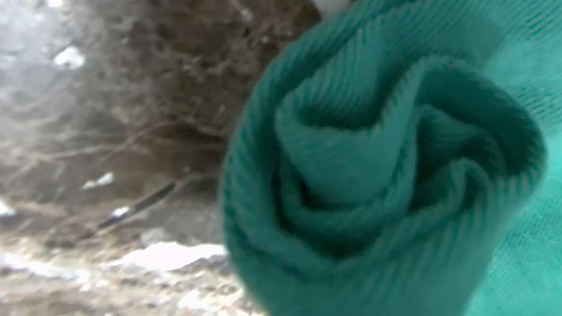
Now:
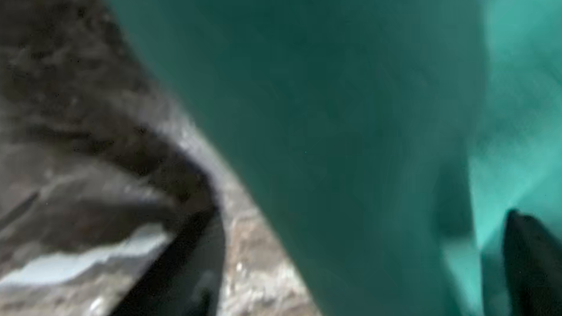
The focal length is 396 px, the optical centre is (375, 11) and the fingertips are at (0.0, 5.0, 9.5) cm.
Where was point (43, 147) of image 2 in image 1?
[187, 145]
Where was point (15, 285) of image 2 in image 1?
[135, 263]
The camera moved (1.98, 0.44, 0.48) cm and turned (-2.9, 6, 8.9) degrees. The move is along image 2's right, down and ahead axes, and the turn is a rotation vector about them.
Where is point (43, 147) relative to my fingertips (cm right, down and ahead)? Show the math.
In image 1: (187, 145)
Lens distortion: small
Without the rotation = (187, 145) rotated by (2.9, -6, -8.9) degrees = (160, 161)
Disparity in x = 160 − 43 = 117 px
Pixels from centre = 160 − 375 = -215 px
Depth = (focal length × move right − pixels from centre × move ahead) ÷ disparity = (396 × 1.98 − (-215) × 0.48) ÷ 117 = (784.08 − (-103.2)) ÷ 117 = 887.28 ÷ 117 = 7.6 cm
Right of the camera ≈ -6.4 cm
Down from the camera ≈ 2.4 cm
Offset = (right, down, depth) − fingertips = (-6.4, 2.4, 7.6) − (0.0, 5.0, 9.5) = (-6.4, -2.6, -1.9) cm
Between the fingers? no
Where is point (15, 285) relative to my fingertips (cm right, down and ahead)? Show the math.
In image 1: (135, 263)
Lens distortion: small
Without the rotation = (135, 263) rotated by (2.9, -6, -8.9) degrees = (127, 289)
Disparity in x = 127 − 15 = 112 px
Pixels from centre = 127 − 375 = -248 px
Depth = (focal length × move right − pixels from centre × move ahead) ÷ disparity = (396 × 1.98 − (-248) × 0.48) ÷ 112 = (784.08 − (-119.04)) ÷ 112 = 903.12 ÷ 112 = 8.1 cm
Right of the camera ≈ -7.4 cm
Down from the camera ≈ 5.2 cm
Offset = (right, down, depth) − fingertips = (-7.4, 5.2, 8.1) − (0.0, 5.0, 9.5) = (-7.4, 0.2, -1.4) cm
Between the fingers? no
